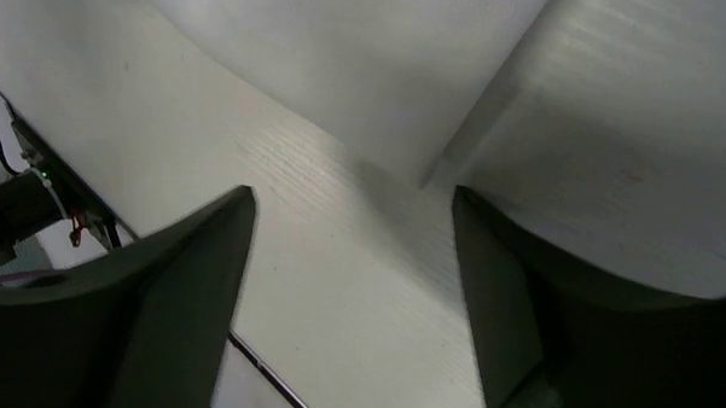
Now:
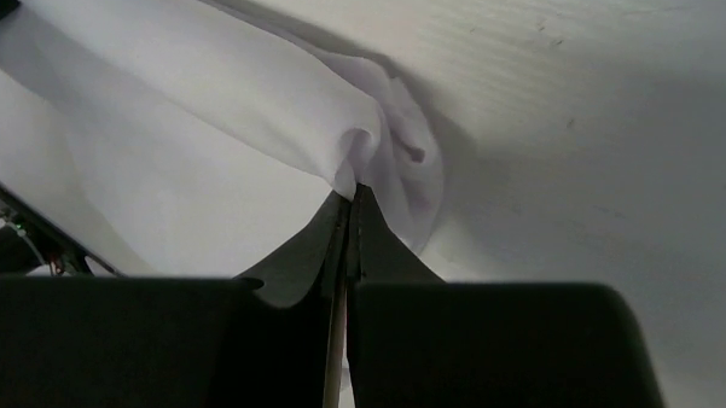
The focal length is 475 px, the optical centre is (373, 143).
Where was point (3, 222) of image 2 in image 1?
[27, 165]
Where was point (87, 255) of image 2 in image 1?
[115, 220]
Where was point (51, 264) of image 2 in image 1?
[73, 219]
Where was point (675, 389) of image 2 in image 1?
out of view
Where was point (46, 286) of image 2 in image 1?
on the gripper
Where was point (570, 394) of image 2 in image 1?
on the gripper
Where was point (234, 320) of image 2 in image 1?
on the gripper
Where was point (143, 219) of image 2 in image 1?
hidden
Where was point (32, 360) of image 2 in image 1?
on the gripper
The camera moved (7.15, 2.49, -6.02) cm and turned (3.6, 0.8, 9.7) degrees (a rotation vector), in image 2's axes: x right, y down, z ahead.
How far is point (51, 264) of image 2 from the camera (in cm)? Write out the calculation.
In image 1: (73, 219)
Lens distortion: small
Corrected for the turn = (73, 219) rotated by (-3.6, -0.8, -9.7) degrees = (79, 302)
Disparity in y = 302 - 264 = 38 px
Pixels from centre = 302 - 143 = 159 px
Depth = (focal length · move down - pixels from centre · move ahead) / disparity = (475 · 2.49 - 159 · (-6.02)) / 38 = (1182.75 - (-957.18)) / 38 = 2139.93 / 38 = 56.3 cm
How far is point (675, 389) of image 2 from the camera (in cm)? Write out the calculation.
In image 1: out of view, so can't triangulate
Estimated depth ≈ 15.7 cm
